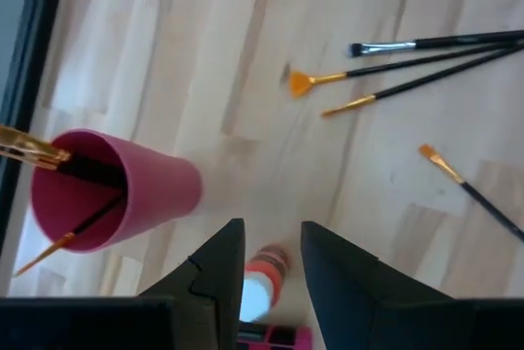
**Looking at this frame, how far are the fingertips from the red cup? Roughly is fine.**
Right now, the red cup is 139 mm from the gripper tips.

**if the hand moves 310 mm straight ahead, does it still fall short of the thin black-handled paintbrush at (428, 152)**
No

**does the gripper need to shift left to line up with the thin black-handled paintbrush at (428, 152)**
No

